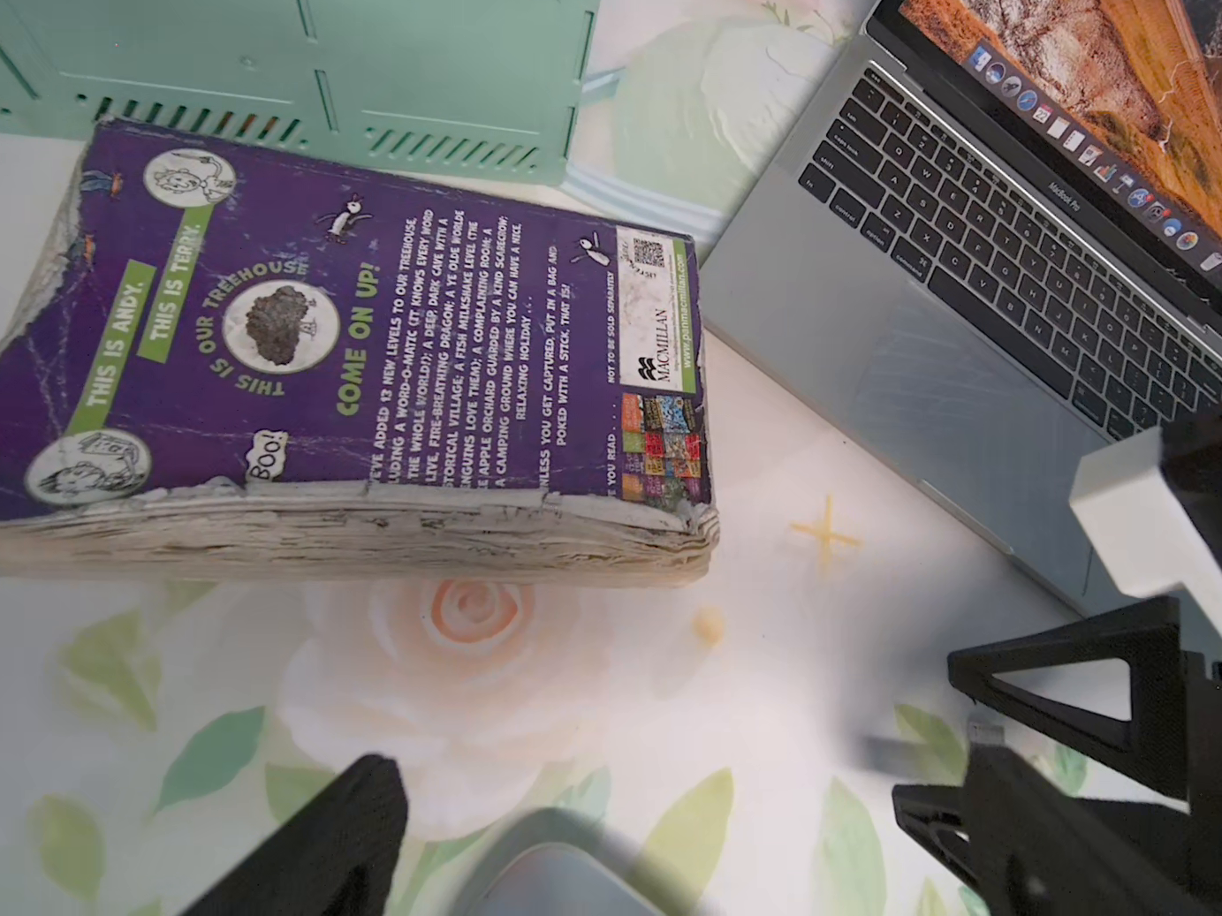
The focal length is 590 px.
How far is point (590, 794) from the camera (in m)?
0.191
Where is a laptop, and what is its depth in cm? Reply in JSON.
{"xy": [1129, 133], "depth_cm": 32.3}
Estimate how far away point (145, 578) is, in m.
0.166
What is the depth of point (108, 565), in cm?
15.7
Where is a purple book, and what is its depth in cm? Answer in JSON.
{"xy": [322, 369], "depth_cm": 17.7}
